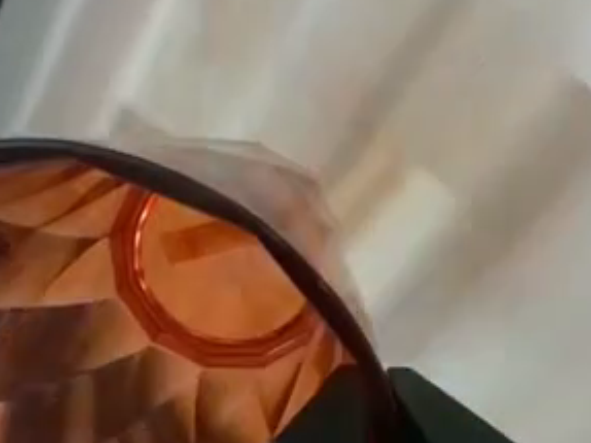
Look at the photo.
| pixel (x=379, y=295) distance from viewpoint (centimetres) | 26.8 |
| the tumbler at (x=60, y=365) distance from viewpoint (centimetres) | 14.8 |
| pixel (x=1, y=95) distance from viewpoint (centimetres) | 30.7 |
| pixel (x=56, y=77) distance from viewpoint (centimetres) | 29.4 |
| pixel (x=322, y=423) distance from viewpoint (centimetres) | 8.0 |
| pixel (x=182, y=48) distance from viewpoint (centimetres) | 27.2 |
